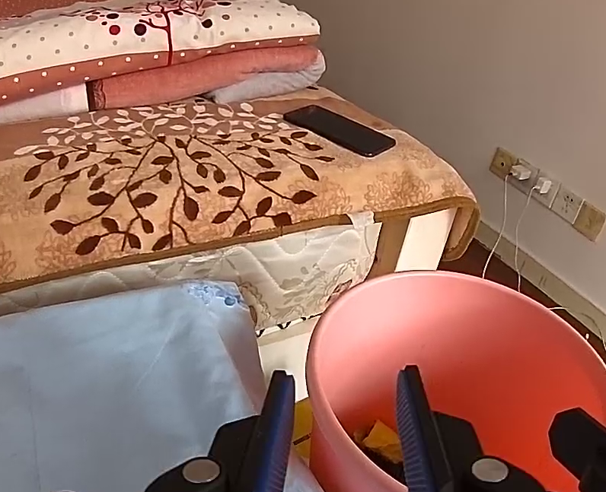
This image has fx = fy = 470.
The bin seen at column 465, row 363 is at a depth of 380 mm.
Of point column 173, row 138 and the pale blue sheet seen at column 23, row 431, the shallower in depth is the pale blue sheet seen at column 23, row 431.
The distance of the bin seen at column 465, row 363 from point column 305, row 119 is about 414 mm.
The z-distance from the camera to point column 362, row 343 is 355 mm.
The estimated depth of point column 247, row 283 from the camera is 536 mm.
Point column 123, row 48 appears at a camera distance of 540 mm.
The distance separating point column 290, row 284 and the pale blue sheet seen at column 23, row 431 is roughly 385 mm.
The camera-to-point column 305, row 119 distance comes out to 650 mm.
